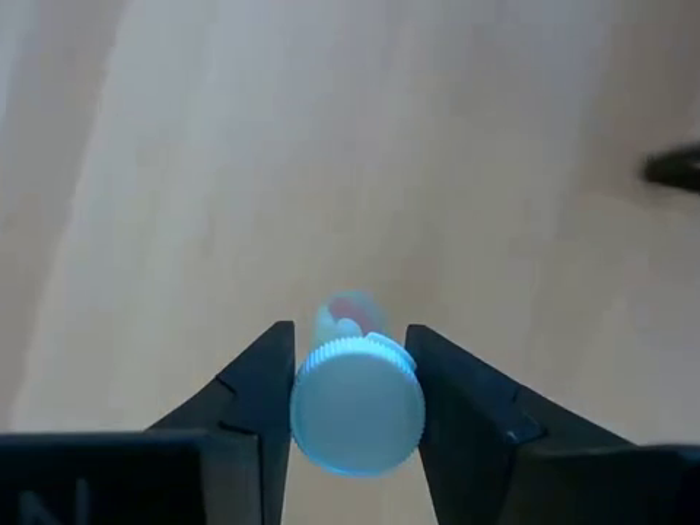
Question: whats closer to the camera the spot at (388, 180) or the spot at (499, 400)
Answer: Closer: the spot at (499, 400)

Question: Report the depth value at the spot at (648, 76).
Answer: Its depth is about 0.233 m.

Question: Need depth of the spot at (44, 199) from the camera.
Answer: I'd say 0.230 m.

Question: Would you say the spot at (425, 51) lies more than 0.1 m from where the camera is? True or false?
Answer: true

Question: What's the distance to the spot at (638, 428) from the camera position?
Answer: Somewhere near 0.230 m.

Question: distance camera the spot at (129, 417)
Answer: The spot at (129, 417) sits about 0.228 m away.

